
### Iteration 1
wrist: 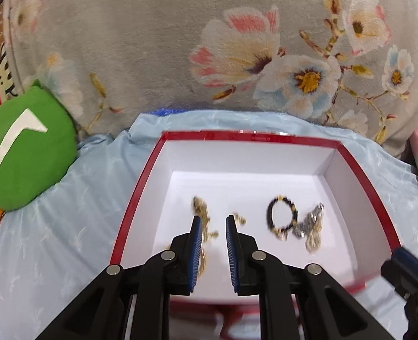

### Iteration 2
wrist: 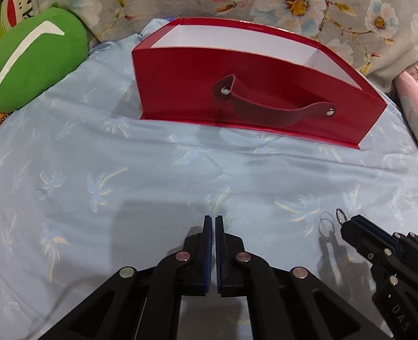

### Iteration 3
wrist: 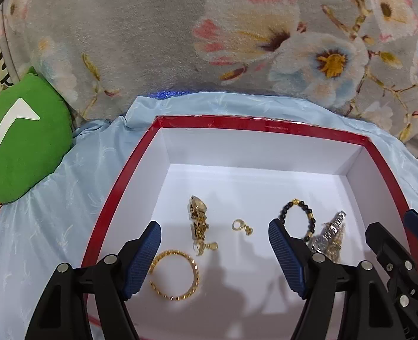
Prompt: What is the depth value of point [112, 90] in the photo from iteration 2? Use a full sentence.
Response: The camera depth at point [112, 90] in the photo from iteration 2 is 250 millimeters.


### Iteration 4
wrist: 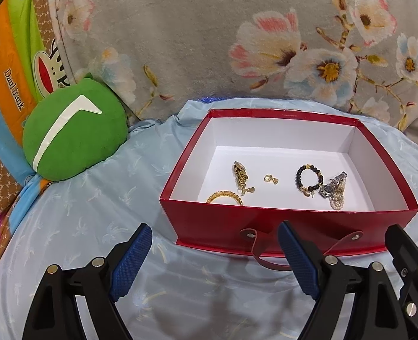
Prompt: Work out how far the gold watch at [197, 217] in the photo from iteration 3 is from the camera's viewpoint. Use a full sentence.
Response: The camera depth at the gold watch at [197, 217] in the photo from iteration 3 is 216 millimeters.

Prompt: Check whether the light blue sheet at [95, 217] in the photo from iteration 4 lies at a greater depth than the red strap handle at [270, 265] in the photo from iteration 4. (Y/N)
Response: Y

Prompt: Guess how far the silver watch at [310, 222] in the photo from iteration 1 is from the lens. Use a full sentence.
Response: The distance between the lens and the silver watch at [310, 222] in the photo from iteration 1 is 244 millimeters.

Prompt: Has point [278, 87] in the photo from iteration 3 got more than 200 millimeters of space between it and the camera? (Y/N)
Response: Y

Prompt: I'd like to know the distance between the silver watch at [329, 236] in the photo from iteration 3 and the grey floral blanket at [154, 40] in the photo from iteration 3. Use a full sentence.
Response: From the silver watch at [329, 236] in the photo from iteration 3 to the grey floral blanket at [154, 40] in the photo from iteration 3 it is 402 millimeters.

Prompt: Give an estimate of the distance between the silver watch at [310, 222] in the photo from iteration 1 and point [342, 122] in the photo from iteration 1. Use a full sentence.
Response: In the real scene, the silver watch at [310, 222] in the photo from iteration 1 and point [342, 122] in the photo from iteration 1 are separated by 354 millimeters, point to point.

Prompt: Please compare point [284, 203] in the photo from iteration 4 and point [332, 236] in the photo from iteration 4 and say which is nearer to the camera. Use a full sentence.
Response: Looking at point [284, 203] in the photo from iteration 4 and point [332, 236] in the photo from iteration 4, the camera sits closer to point [332, 236] in the photo from iteration 4.

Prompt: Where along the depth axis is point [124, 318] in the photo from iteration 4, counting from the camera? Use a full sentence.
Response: Point [124, 318] in the photo from iteration 4 appears at a camera distance of 147 millimeters.

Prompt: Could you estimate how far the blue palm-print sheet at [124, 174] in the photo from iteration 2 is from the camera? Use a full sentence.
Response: The depth of the blue palm-print sheet at [124, 174] in the photo from iteration 2 is 159 millimeters.

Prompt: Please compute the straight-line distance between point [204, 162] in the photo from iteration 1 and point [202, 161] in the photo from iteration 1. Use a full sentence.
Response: The real-world distance between point [204, 162] in the photo from iteration 1 and point [202, 161] in the photo from iteration 1 is approximately 5 millimeters.

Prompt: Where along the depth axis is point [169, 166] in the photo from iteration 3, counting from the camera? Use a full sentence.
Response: The camera depth at point [169, 166] in the photo from iteration 3 is 291 millimeters.

